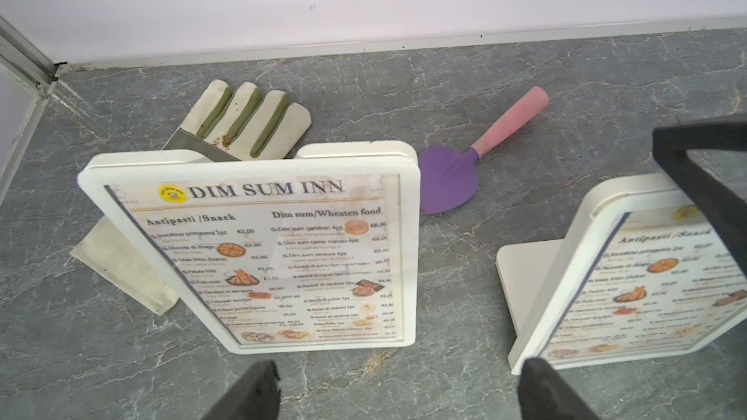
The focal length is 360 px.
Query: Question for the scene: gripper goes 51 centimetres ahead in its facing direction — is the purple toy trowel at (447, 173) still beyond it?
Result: No
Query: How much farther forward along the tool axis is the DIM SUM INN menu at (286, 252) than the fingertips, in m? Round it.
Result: Roughly 0.11 metres ahead of the tips.
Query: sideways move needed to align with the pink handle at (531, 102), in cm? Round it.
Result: My estimate is 16 centimetres to the right.
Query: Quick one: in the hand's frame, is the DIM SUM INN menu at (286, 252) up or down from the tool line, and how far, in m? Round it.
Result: The up/down move of the end effector in its own frame that lines it up with the DIM SUM INN menu at (286, 252) is 0.05 metres down.
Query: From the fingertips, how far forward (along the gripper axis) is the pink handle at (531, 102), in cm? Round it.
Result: Around 34 centimetres to go.
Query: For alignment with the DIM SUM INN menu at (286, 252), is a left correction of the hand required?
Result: Yes
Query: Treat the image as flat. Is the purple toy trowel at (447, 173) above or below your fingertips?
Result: The purple toy trowel at (447, 173) appears above the fingertips in the image.
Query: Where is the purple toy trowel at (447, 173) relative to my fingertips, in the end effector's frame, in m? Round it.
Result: Go 0.06 metres to the right, 0.09 metres down and 0.30 metres forward.
